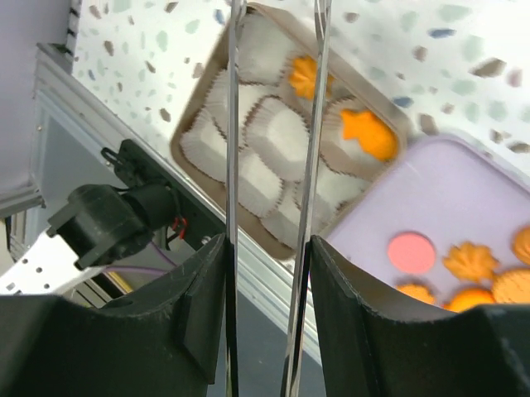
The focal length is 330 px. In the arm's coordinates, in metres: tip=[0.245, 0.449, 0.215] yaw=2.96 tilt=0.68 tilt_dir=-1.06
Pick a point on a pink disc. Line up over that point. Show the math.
Pink disc: at (411, 252)
Going straight down, the gripper lands at: (364, 157)
Error right in the picture ≈ 0.054 m
Error up in the picture ≈ -0.095 m
Picture right, in the arm's axes = (cos(yaw), sin(yaw)) = (cos(2.96), sin(2.96)) = (-0.984, 0.181)
Picture up, in the arm's axes = (-sin(yaw), cos(yaw)) = (-0.181, -0.984)
Move = error right * picture right + error up * picture up = 0.054 * (-0.984, 0.181) + (-0.095) * (-0.181, -0.984) = (-0.036, 0.103) m
Goal = tip + move = (0.245, 0.449) + (-0.036, 0.103) = (0.209, 0.552) m
Length of the move = sqrt((-0.036)^2 + 0.103^2) = 0.109 m
Lined up before the move (within 0.02 m)? 0.109 >= 0.02, so no
